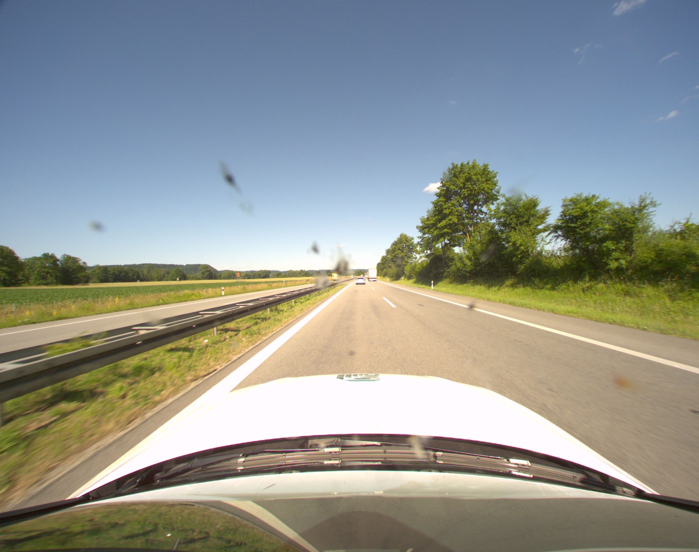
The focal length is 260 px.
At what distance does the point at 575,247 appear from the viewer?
50.8 ft

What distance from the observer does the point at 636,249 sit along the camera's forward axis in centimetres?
1227

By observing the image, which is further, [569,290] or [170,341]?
[569,290]

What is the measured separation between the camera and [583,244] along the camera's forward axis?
1428 cm

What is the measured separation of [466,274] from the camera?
29.5 m

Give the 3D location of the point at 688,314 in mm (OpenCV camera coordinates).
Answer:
(11224, 1321, 8786)

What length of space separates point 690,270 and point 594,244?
428cm

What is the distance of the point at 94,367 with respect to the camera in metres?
3.25

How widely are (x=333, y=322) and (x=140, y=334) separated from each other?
5.47 m

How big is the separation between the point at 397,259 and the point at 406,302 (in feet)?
193

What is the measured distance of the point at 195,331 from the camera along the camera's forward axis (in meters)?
5.23

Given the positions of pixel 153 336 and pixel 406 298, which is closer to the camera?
pixel 153 336

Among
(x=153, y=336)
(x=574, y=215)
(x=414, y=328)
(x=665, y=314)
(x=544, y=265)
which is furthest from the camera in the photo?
(x=544, y=265)

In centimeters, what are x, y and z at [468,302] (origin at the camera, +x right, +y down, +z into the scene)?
(657, 157, 1505)

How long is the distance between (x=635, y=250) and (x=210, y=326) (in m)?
18.2

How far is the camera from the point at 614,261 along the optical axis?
12.3 meters

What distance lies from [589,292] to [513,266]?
8.50 metres

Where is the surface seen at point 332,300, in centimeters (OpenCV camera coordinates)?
(-141, 164, 1651)

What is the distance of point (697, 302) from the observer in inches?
358

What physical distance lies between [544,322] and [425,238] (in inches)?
1289

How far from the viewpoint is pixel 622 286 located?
12.0 meters

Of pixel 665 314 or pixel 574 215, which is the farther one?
pixel 574 215

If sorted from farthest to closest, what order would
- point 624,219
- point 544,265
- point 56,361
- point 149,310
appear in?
1. point 544,265
2. point 149,310
3. point 624,219
4. point 56,361
